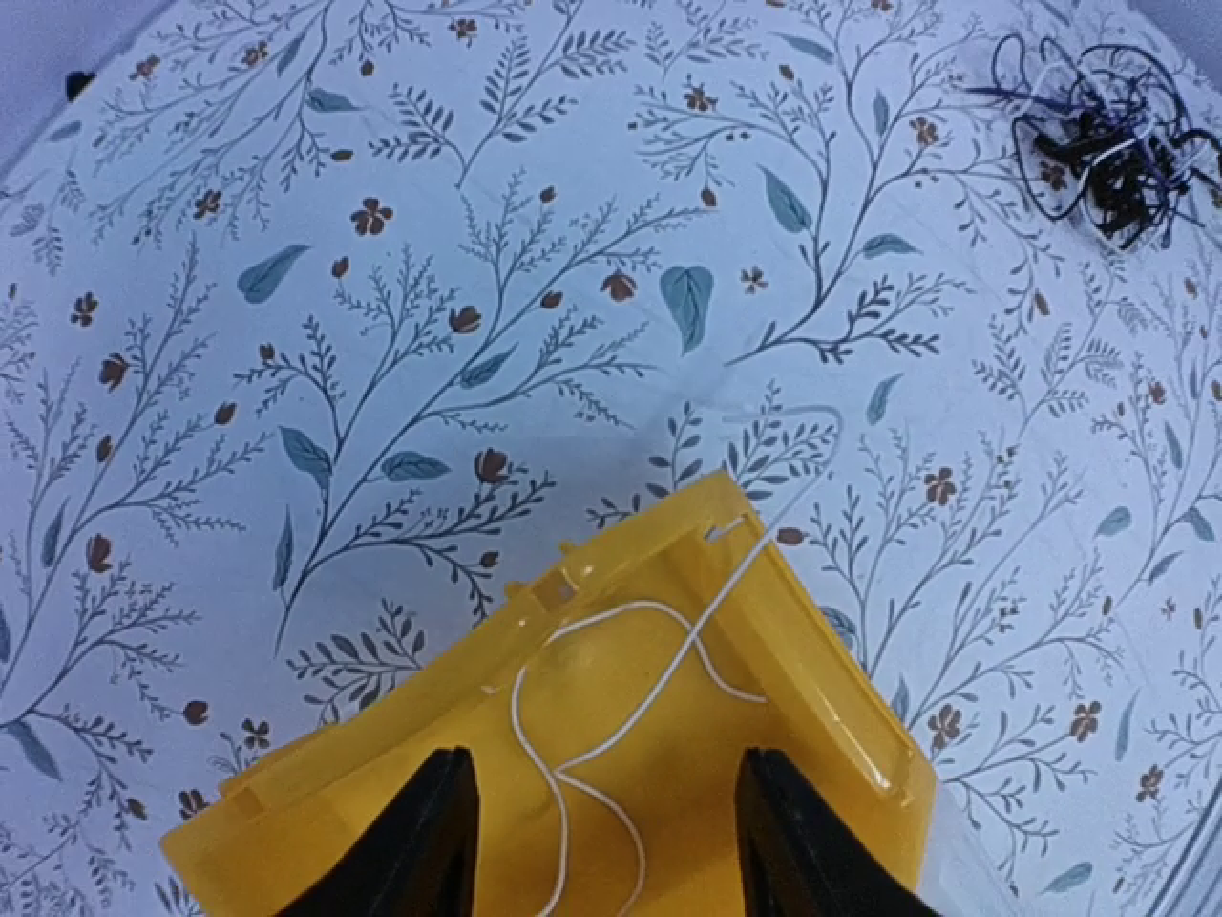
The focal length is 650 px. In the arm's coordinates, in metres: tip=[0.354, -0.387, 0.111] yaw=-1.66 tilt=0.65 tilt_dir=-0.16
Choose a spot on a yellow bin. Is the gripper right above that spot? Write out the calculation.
Yellow bin: at (273, 845)
Where the gripper would land: (590, 679)
Gap right in the picture ≈ -0.080 m
Gap up in the picture ≈ -0.039 m
Picture right, in the arm's axes = (cos(yaw), sin(yaw)) = (cos(-1.66), sin(-1.66)) = (-0.089, -0.996)
Picture up, in the arm's axes = (-sin(yaw), cos(yaw)) = (0.996, -0.089)
Move = gap right × picture right + gap up × picture up = -0.080 × (-0.089, -0.996) + (-0.039) × (0.996, -0.089) = (-0.032, 0.083) m
New position = tip + move = (0.354, -0.387) + (-0.032, 0.083) = (0.322, -0.304) m
Length of the move = √((-0.032)² + 0.083²) = 0.089 m
Lined up (within 0.02 m)? 0.089 ≥ 0.02, so no
